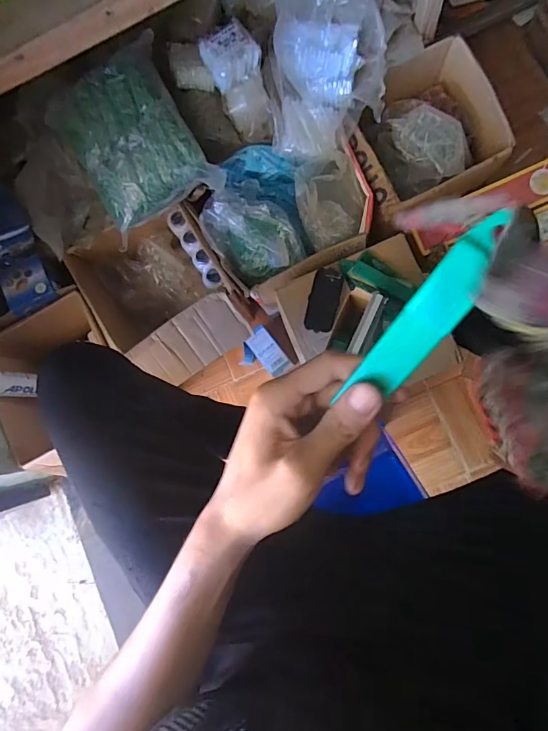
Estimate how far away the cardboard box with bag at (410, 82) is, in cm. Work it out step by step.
Endpoints: (360, 164), (496, 94)
Physical size ≈ 30.9 cm
Size in the image = √((496 − 360)² + (164 − 94)²) = 153 px
Focal length ≈ 420 px
Depth = focal length × physical size ÷ size in the image = 420 × 30.9 ÷ 153 = 84.8 cm
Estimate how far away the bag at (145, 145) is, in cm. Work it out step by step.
Endpoints: (95, 67), (165, 210)
Physical size ≈ 27.9 cm
Size in the image = √((165 − 95)² + (210 − 67)²) = 159 px
Depth = focal length × physical size ÷ size in the image = 420 × 27.9 ÷ 159 = 73.7 cm
